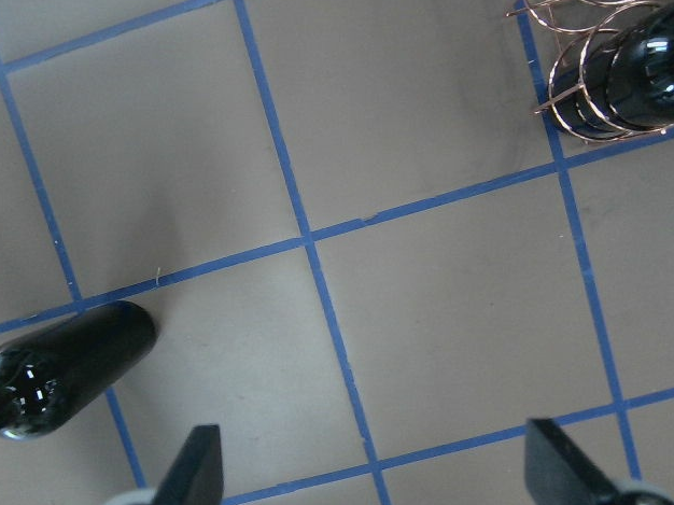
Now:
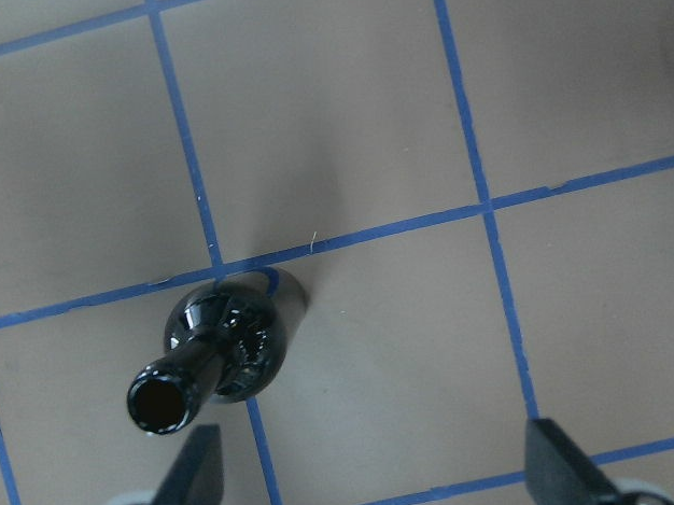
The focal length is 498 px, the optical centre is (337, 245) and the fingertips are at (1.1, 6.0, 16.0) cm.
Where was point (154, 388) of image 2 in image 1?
out of view
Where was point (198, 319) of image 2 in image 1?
out of view
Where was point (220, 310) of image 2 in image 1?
[15, 365]
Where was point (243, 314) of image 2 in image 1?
[37, 368]
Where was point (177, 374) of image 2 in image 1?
out of view
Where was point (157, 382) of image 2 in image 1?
out of view
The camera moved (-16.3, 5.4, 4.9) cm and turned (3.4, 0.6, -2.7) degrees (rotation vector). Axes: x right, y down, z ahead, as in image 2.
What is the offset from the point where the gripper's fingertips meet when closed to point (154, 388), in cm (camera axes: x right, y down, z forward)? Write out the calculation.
In image 1: out of view, so can't triangulate
Estimated depth ≈ 19.8 cm
Right of the camera = (x − centre x) × depth ÷ focal length = (154 − 337) × 19.8 ÷ 498 = -7.3 cm
Down from the camera = (y − centre y) × depth ÷ focal length = (388 − 245) × 19.8 ÷ 498 = 5.7 cm
From the fingertips = (right, down, depth) − fingertips = (-7.3, 5.7, 19.8) − (1.1, 6.0, 16.0) = (-8.4, -0.3, 3.8) cm
Between the fingers? no
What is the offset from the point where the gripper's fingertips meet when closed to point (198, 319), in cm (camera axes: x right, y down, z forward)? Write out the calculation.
In image 1: out of view, so can't triangulate
Estimated depth ≈ 27.7 cm
Right of the camera = (x − centre x) × depth ÷ focal length = (198 − 337) × 27.7 ÷ 498 = -7.7 cm
Down from the camera = (y − centre y) × depth ÷ focal length = (319 − 245) × 27.7 ÷ 498 = 4.1 cm
From the fingertips = (right, down, depth) − fingertips = (-7.7, 4.1, 27.7) − (1.1, 6.0, 16.0) = (-8.8, -1.9, 11.7) cm
Between the fingers? no
